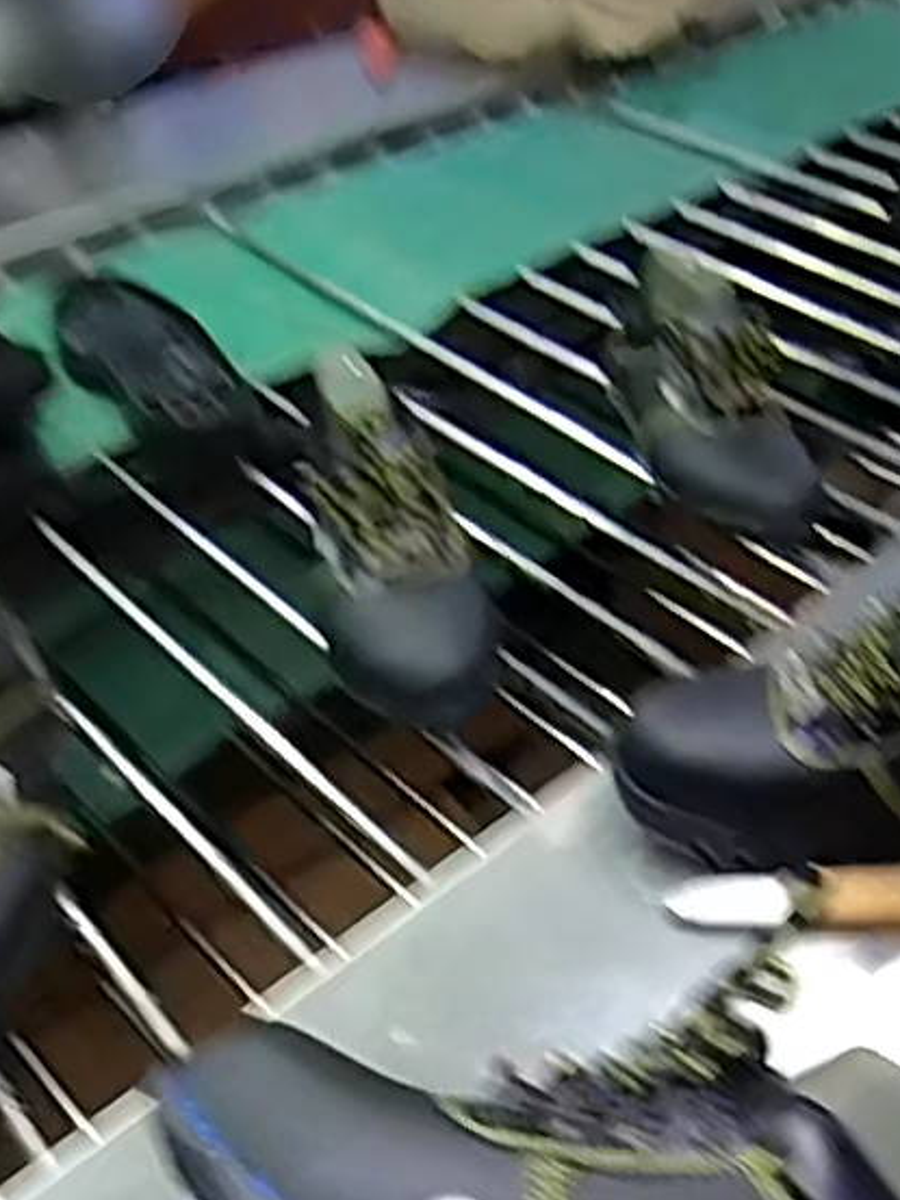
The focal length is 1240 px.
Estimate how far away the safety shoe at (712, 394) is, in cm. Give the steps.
Edge pixels: (648, 244), (752, 536)
Actual span across the view ≈ 22.2 cm
Apparent span = √((752 − 648)² + (536 − 244)²) = 310 px
Depth = focal length × actual span / apparent span = 1240 × 22.2 / 310 = 88.8 cm
